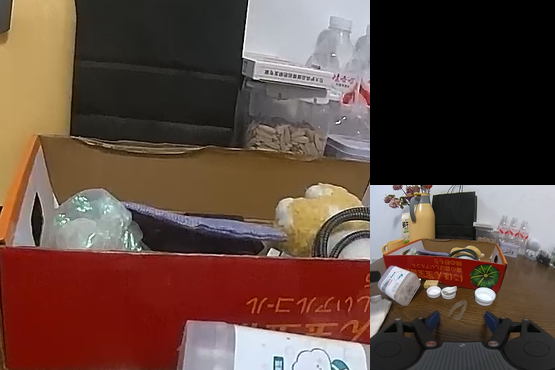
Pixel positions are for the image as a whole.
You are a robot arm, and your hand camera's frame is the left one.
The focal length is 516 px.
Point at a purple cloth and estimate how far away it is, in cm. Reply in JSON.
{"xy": [193, 225], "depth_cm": 30.4}
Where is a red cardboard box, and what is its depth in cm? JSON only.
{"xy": [262, 301], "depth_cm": 24.5}
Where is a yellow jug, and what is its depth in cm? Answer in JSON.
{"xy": [3, 67], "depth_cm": 39.9}
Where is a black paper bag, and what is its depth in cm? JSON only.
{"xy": [158, 19], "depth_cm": 53.5}
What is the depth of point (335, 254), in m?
0.321
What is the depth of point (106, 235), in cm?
30.5
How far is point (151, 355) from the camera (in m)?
0.252
